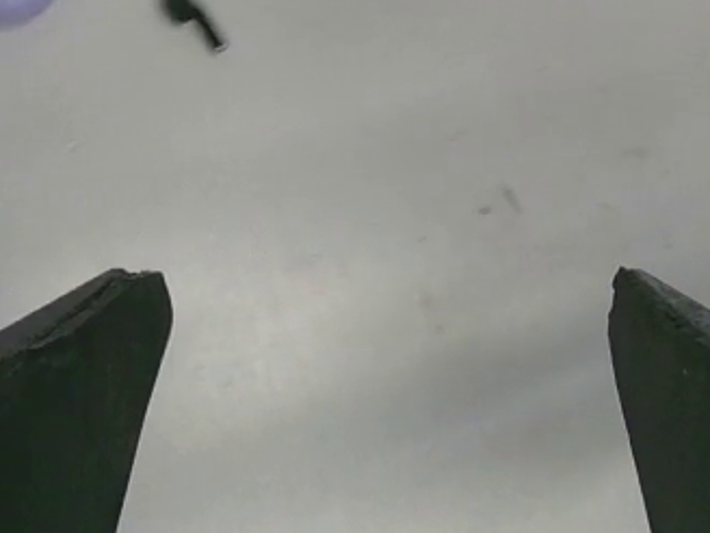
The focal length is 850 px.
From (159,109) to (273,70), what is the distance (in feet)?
0.17

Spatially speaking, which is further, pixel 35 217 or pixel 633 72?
pixel 633 72

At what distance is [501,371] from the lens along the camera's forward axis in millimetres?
394

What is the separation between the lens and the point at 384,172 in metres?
0.38

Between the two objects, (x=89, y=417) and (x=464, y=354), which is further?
(x=464, y=354)

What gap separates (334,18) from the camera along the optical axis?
1.234ft

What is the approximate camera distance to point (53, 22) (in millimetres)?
327

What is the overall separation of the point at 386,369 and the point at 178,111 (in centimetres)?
13.9

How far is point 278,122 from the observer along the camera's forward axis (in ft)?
1.18

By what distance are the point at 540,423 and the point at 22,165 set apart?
0.823 ft

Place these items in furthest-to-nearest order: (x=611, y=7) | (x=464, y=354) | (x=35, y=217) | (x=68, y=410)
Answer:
(x=611, y=7)
(x=464, y=354)
(x=35, y=217)
(x=68, y=410)

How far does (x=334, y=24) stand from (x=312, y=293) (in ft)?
0.40

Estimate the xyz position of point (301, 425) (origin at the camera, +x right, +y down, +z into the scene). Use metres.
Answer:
(-0.021, 0.064, 0.353)

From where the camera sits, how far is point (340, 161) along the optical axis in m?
0.37

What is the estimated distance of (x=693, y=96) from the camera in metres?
0.46

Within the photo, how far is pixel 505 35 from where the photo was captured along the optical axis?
0.41 m

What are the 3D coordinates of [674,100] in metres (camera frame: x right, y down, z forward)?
(0.176, -0.091, 0.454)

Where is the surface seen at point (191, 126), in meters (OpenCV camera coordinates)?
(-0.067, -0.057, 0.346)

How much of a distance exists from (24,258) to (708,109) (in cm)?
36.3

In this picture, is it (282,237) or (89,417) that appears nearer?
(89,417)

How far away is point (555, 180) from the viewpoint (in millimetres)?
417

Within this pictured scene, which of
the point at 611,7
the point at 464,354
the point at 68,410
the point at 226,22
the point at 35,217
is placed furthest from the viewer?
the point at 611,7

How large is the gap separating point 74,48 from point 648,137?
0.955 feet
